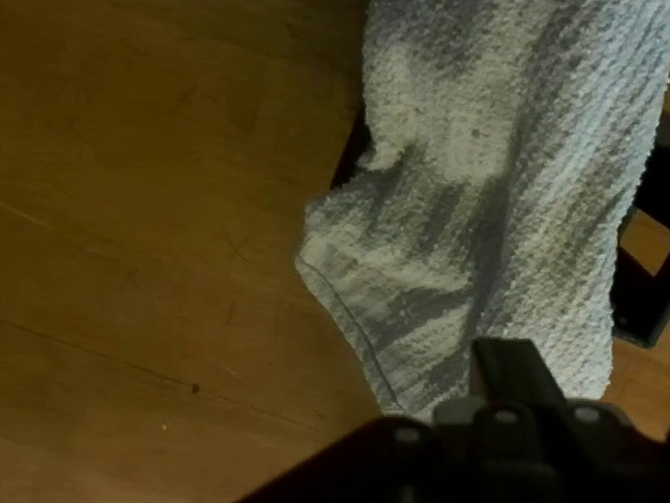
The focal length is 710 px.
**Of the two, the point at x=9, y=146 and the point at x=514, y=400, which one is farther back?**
the point at x=9, y=146

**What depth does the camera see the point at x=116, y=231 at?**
419 mm

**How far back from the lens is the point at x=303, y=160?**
392 mm

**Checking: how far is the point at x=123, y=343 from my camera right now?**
438 mm

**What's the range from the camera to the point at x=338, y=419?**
430 mm

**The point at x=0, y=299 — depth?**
442 mm

